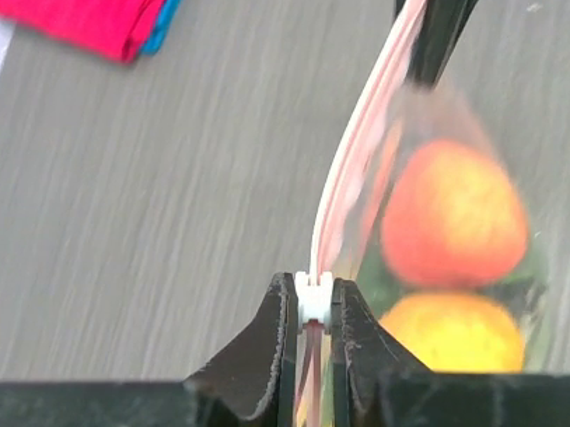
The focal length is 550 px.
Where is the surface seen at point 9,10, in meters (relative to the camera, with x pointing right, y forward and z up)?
(-0.317, 0.659, 0.234)

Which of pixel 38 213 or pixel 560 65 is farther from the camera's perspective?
pixel 38 213

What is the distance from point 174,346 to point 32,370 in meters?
0.172

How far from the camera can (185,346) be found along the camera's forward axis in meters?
0.516

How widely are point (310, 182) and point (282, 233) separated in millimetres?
52

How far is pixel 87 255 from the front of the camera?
1.918 ft

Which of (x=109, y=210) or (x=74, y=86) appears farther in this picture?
(x=74, y=86)

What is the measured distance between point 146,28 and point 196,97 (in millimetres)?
93

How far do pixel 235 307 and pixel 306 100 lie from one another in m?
0.202

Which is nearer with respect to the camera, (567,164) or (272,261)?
(567,164)

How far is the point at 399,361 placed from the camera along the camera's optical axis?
0.283ft

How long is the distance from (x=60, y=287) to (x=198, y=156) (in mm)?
203

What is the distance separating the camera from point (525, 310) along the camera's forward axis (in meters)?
0.399

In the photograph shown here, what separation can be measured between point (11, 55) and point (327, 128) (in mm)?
431

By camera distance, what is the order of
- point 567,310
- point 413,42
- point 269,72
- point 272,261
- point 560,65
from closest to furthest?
point 413,42 < point 567,310 < point 560,65 < point 272,261 < point 269,72

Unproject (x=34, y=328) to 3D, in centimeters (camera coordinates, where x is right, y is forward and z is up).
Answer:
(-26.1, 59.3, -12.0)

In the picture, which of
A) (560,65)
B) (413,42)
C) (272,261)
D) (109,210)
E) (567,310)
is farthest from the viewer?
(109,210)

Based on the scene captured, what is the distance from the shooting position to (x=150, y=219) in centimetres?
56.1

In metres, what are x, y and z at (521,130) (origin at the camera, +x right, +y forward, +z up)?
(0.191, 0.429, 0.067)

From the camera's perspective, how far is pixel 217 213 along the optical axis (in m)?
0.530

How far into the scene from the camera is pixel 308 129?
0.508 m

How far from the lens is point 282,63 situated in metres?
0.534

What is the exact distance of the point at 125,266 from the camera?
562mm
